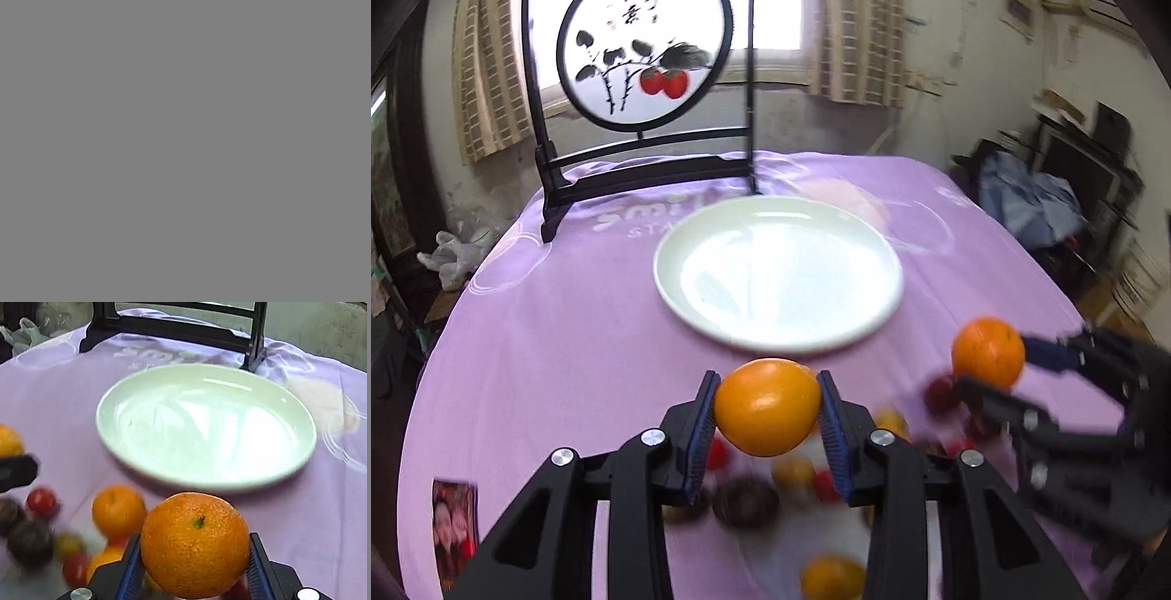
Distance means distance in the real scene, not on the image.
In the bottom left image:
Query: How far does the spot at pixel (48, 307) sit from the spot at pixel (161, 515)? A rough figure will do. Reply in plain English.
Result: Estimated: 68 inches.
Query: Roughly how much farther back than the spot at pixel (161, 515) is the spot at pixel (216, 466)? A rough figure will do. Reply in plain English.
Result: 8 inches more distance.
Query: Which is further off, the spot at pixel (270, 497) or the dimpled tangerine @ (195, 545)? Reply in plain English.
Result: Probably the spot at pixel (270, 497).
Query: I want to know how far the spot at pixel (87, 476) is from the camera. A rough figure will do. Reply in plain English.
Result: Close to 11 inches.
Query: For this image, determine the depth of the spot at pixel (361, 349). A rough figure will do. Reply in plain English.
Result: 35 inches.
